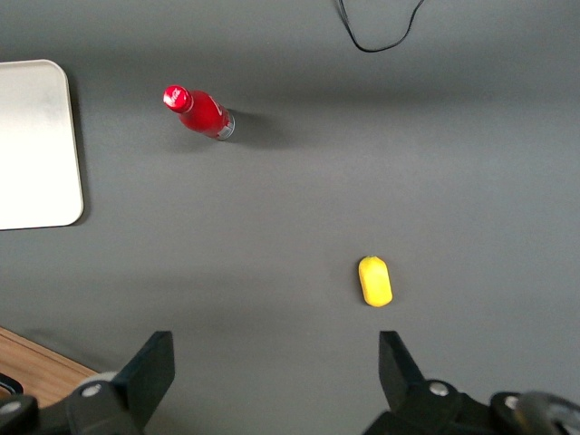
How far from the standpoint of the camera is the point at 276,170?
0.581 m

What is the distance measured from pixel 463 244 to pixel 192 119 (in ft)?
1.523

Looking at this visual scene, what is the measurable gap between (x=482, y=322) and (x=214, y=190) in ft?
1.649

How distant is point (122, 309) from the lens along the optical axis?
2.011ft

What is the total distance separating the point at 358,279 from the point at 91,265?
44.5 cm

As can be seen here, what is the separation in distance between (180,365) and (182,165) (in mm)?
361

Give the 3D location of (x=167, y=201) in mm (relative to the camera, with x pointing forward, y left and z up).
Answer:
(586, 209, 22)

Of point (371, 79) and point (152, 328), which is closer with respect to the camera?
point (371, 79)

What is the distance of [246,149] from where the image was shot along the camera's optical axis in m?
0.576

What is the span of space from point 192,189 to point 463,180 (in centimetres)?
43.9

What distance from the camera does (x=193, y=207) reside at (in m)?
0.587

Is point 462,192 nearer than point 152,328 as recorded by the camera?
Yes

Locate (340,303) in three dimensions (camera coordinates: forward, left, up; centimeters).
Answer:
(60.9, -7.6, -15.0)

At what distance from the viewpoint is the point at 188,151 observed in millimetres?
576

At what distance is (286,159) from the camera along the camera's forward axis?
57.9 cm

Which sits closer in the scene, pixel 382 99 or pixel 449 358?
pixel 382 99

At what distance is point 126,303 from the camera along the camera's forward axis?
611 mm

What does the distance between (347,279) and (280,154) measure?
0.773 ft

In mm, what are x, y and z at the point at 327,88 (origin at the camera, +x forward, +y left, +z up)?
(565, -50, 199)

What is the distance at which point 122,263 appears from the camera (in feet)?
1.969

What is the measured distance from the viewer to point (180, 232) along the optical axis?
1.944ft
